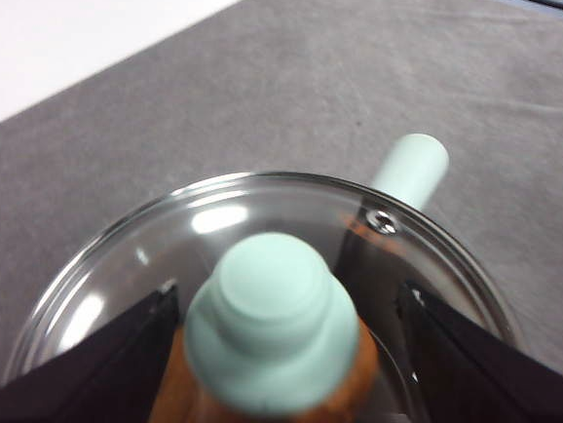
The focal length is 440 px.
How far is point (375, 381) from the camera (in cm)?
16.8
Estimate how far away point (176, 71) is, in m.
0.508
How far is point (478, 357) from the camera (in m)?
0.081
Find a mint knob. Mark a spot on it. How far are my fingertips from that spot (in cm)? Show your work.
Where the fingertips would meet: pixel (292, 295), depth ≈ 12.3 cm
Mint knob: pixel (269, 321), depth ≈ 10.4 cm
Ahead = object depth - fingertip depth = 10.4 - 12.3 = -1.9 cm
Right of the fingertips ≈ -0.6 cm
Down from the fingertips ≈ 0.1 cm
Straight-line distance = √(ahead² + right² + down²) = √((-1.9)² + (-0.6)² + 0.1²) = 2.0 cm
